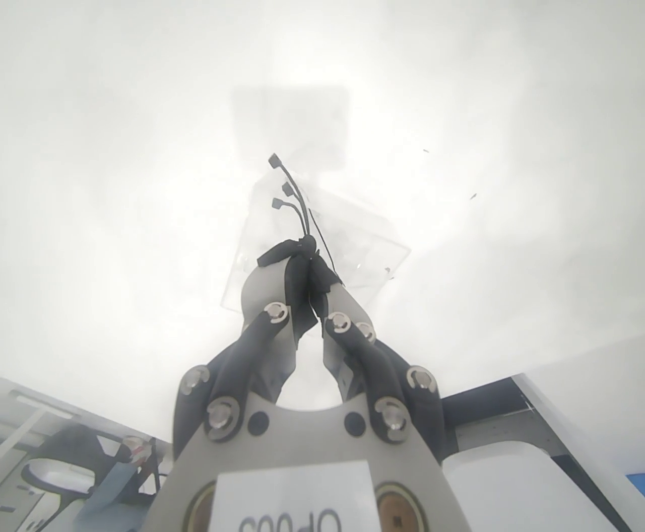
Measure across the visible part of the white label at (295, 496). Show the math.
Actual size ≈ 3.3 cm
Opposite edges: (213, 496), (373, 496)
Size in the image = 373 - 213 = 160 px
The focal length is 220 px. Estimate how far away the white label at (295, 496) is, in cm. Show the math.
Distance = focal length · actual size / size in the image = 220 · 3.3 / 160 = 4.5 cm
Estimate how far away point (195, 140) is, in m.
0.143
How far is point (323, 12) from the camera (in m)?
0.110
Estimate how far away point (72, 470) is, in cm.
176.4
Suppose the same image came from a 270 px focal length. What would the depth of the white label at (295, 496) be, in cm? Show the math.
Distance = focal length · actual size / size in the image = 270 · 3.3 / 160 = 5.6 cm
